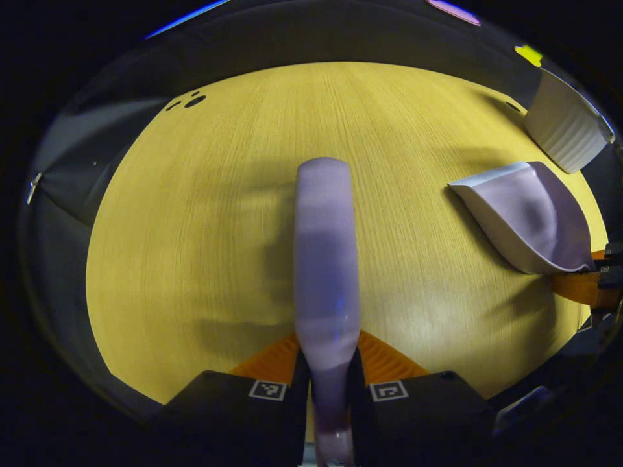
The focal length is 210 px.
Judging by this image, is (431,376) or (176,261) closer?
(431,376)

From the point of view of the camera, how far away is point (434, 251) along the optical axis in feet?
0.512

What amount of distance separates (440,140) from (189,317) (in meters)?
0.357

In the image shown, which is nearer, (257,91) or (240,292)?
(240,292)

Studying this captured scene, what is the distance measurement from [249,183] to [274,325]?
15.1 cm

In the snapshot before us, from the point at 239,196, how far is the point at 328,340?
0.164 metres

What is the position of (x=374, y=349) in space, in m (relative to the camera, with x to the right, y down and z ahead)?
(0.036, 0.077, 0.099)

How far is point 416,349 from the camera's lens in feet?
0.421

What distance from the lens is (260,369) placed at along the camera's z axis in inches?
3.25

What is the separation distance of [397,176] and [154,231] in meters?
0.274

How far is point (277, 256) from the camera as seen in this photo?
0.169 m

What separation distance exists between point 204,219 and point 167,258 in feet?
0.207

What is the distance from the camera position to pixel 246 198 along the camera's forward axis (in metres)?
0.191

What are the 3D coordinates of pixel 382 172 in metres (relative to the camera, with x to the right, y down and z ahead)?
(0.069, -0.069, 0.188)

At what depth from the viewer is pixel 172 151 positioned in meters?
0.235

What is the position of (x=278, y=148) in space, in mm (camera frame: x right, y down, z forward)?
(-37, -106, 210)

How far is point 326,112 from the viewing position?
22.8cm

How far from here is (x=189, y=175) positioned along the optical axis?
21.2 centimetres

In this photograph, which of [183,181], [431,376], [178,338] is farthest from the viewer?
[183,181]

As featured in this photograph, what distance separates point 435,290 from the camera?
14.4cm

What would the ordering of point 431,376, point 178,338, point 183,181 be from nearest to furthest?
point 431,376
point 178,338
point 183,181

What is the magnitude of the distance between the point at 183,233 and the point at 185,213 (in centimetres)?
2.6

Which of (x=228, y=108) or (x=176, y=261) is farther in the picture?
(x=228, y=108)
